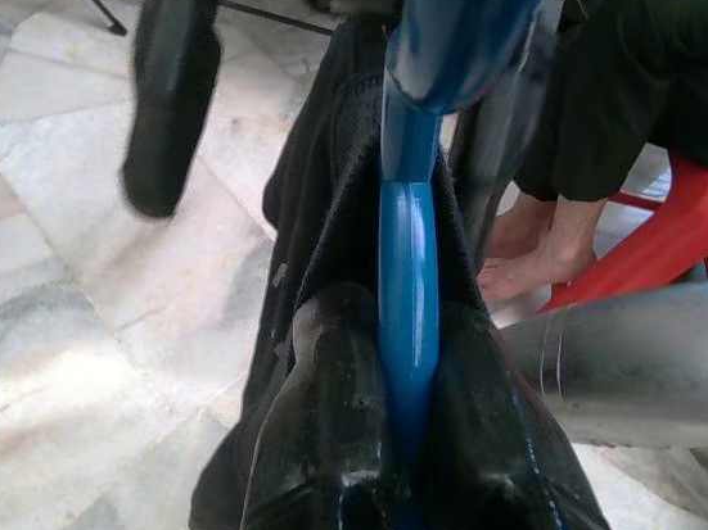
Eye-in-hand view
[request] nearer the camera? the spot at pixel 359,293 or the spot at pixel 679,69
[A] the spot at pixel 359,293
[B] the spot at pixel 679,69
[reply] A
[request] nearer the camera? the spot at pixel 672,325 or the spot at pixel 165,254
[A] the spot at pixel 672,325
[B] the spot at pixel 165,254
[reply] A
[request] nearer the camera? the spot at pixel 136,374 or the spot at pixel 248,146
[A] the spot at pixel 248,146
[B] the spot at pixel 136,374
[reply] B
